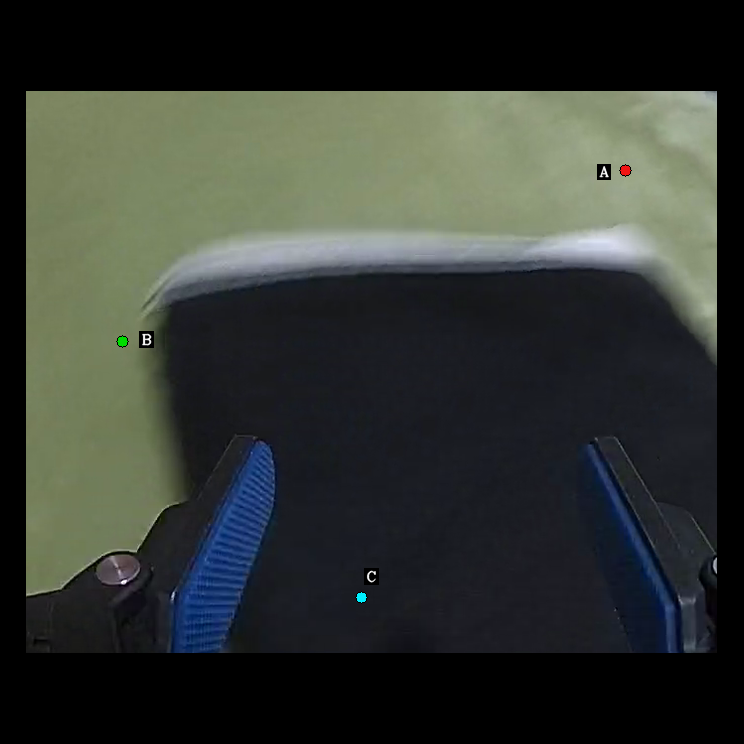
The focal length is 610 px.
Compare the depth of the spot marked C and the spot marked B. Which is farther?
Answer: spot marked B
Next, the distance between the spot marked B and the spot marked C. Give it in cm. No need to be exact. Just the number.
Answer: 18
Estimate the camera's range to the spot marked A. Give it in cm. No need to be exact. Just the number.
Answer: 58
